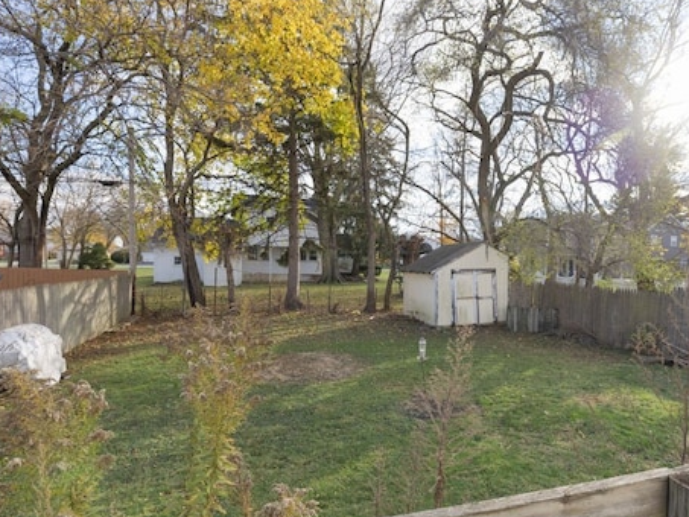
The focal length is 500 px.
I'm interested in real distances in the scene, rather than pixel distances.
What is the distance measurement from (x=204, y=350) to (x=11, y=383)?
1836 mm

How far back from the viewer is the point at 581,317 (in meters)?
12.1

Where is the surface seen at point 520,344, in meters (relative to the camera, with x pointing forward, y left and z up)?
(11.37, -4.22, -2.05)

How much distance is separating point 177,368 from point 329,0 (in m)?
11.8

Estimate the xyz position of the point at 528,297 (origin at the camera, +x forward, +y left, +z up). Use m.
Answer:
(13.76, -5.32, -1.12)

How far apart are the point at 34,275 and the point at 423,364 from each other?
1425 cm

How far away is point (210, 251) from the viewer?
60.6ft

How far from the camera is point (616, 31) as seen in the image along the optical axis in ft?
40.4

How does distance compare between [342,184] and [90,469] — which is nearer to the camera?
[90,469]

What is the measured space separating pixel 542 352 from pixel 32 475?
33.1 feet

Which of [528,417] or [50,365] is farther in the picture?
[50,365]

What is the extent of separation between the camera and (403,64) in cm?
1673

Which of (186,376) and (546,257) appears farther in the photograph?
(546,257)

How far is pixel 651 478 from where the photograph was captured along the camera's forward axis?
146 centimetres

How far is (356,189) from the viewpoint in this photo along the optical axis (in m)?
23.5

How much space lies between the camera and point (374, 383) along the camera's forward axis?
7965mm

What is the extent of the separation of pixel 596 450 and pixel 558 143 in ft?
40.1

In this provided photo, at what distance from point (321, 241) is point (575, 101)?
17.7m

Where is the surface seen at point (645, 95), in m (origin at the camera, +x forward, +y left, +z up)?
(12.72, -8.10, 4.40)

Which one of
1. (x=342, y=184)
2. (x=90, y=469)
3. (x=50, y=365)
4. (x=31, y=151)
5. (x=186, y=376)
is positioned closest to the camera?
(x=90, y=469)

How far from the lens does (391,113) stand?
60.4ft

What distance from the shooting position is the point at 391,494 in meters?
4.08

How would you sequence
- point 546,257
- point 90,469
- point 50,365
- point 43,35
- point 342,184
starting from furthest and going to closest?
point 342,184 → point 546,257 → point 43,35 → point 50,365 → point 90,469
